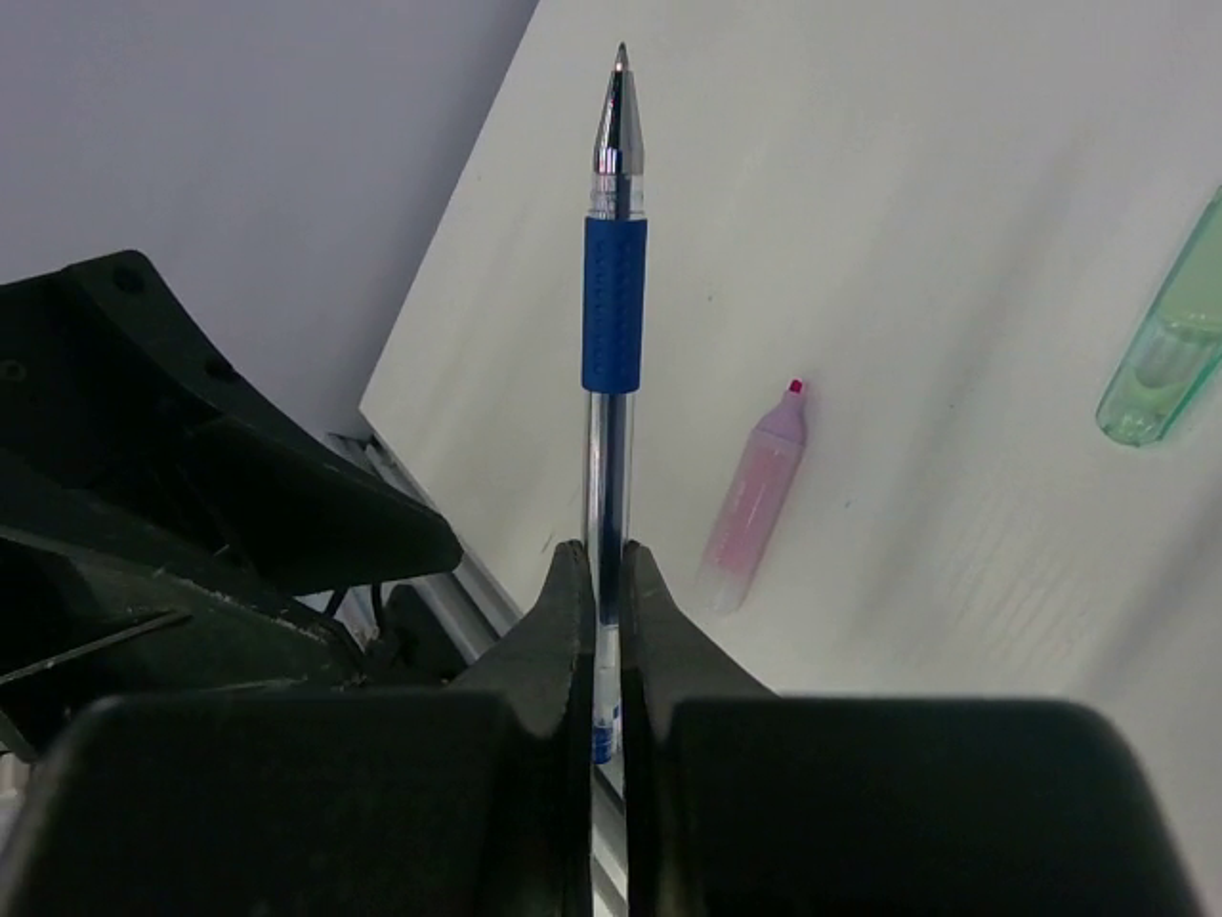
Query: Length of the straight line joining the pink pen at pixel [774, 449] and the blue pen at pixel [613, 297]?
Result: 199 mm
Query: Determine the physical width of the pink pen at pixel [774, 449].
Result: 22 mm
Query: The pink pen at pixel [774, 449] — depth?
Result: 311 mm
Query: How long is the pink pen at pixel [774, 449] physically?
Result: 105 mm
